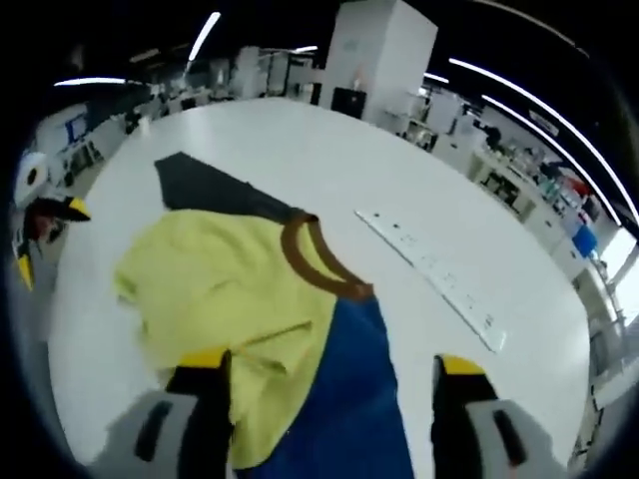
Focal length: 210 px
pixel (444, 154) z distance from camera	161.0 cm
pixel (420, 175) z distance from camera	50.4 cm
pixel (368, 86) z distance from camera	169.3 cm
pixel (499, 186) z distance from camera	292.3 cm
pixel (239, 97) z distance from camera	380.9 cm
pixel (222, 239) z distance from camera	23.2 cm
